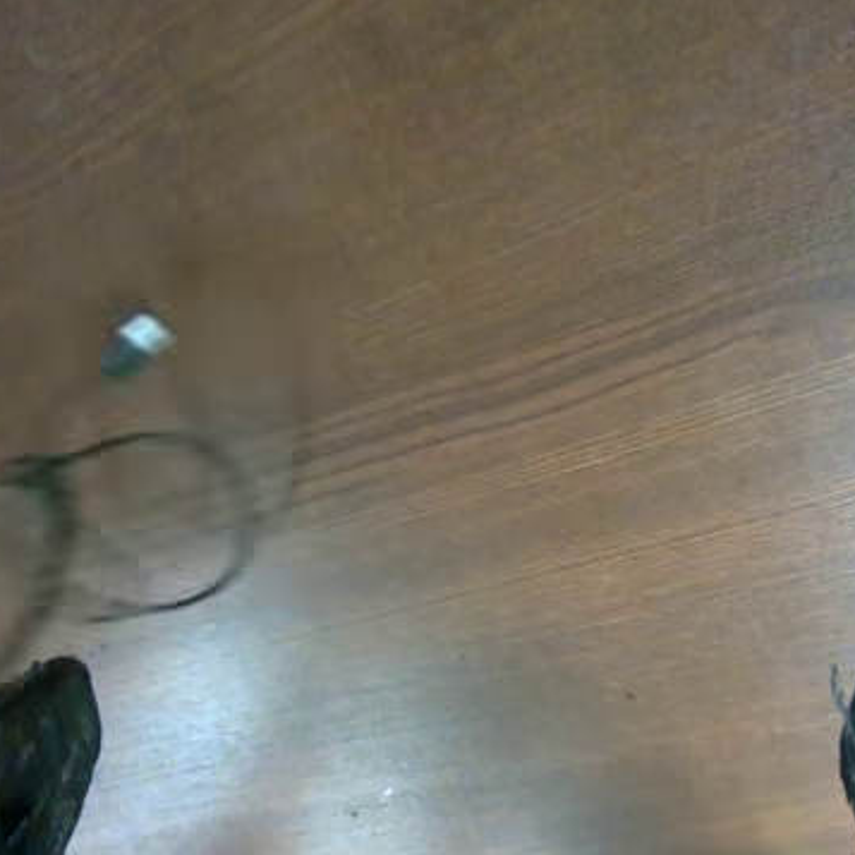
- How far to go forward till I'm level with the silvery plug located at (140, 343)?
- about 27.1cm
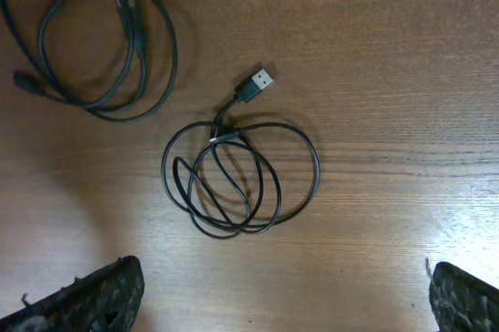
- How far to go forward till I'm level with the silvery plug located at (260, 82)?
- about 17.3cm
